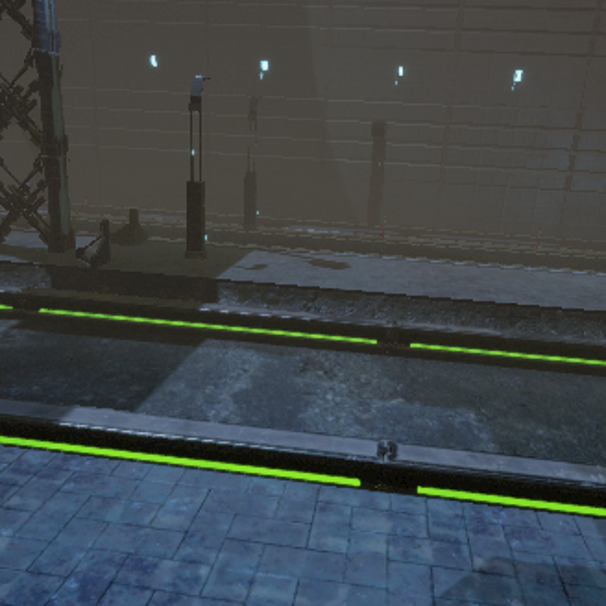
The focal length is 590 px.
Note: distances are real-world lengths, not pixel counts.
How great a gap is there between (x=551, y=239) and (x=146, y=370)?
22.5 meters

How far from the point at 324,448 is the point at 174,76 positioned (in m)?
26.6

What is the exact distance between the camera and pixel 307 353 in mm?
14599

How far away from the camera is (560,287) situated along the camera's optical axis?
1830cm

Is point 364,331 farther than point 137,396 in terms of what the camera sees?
Yes

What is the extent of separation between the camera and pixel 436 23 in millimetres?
27819

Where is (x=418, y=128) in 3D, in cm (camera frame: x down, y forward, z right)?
(-843, 2908, 565)

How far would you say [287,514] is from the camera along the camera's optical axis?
6.43 metres

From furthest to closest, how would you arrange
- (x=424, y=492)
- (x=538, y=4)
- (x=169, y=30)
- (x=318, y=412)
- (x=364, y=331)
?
(x=169, y=30)
(x=538, y=4)
(x=364, y=331)
(x=318, y=412)
(x=424, y=492)

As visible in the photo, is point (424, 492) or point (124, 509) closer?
point (124, 509)

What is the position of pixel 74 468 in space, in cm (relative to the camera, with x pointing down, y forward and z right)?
(202, 715, -276)

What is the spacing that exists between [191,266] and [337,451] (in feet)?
36.9

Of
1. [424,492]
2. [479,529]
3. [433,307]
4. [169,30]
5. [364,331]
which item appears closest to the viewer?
[479,529]

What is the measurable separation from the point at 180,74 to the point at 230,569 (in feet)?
95.3

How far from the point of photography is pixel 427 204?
30.1 meters

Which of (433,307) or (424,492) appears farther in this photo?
(433,307)

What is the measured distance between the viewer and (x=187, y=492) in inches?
266

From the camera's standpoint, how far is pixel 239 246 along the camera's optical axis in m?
22.4

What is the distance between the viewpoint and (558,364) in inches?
559

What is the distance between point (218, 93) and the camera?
3055cm

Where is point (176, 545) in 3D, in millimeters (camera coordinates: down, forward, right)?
(2445, 5849, -1263)

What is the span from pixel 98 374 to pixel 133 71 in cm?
2271

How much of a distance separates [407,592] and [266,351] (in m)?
9.53
